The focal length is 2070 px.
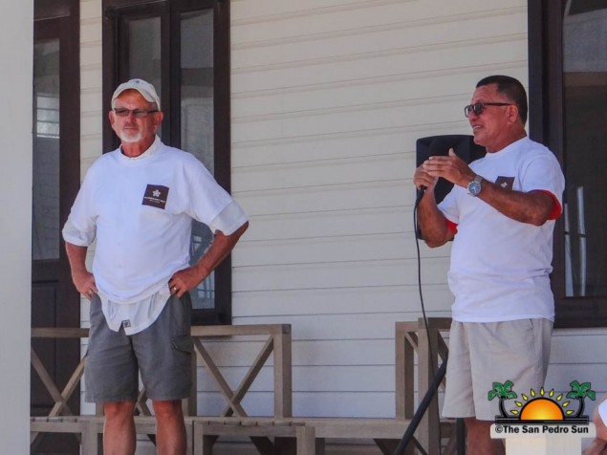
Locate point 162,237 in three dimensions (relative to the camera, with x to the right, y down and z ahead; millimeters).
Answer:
(-526, 38, 7755)

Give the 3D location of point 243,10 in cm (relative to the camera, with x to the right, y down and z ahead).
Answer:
(-31, -113, 1078)

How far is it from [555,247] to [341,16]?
1.83m

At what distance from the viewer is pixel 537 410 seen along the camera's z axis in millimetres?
3200

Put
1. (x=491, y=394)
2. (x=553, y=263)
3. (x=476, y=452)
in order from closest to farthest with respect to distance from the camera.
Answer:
(x=491, y=394)
(x=476, y=452)
(x=553, y=263)

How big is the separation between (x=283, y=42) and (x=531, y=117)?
1.75m

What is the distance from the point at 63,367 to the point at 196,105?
5.32 feet

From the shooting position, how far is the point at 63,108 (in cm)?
1161

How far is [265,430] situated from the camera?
9356 millimetres

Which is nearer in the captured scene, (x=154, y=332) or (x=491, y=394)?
(x=491, y=394)

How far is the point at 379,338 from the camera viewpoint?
9.97 meters

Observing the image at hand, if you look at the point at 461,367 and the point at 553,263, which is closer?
the point at 461,367

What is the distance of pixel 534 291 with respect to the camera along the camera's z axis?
21.4 ft

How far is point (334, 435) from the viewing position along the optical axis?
9.01m

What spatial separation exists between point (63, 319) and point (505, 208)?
5.49 meters

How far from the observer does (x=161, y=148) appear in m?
7.97

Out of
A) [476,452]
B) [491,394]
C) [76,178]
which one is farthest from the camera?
[76,178]

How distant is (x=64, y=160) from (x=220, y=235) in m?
3.73

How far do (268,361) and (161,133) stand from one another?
150 centimetres

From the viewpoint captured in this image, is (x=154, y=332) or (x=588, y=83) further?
(x=588, y=83)

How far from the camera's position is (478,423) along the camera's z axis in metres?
6.64

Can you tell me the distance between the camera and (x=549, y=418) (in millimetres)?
3157

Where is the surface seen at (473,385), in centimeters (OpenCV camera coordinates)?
(54, 50, 651)
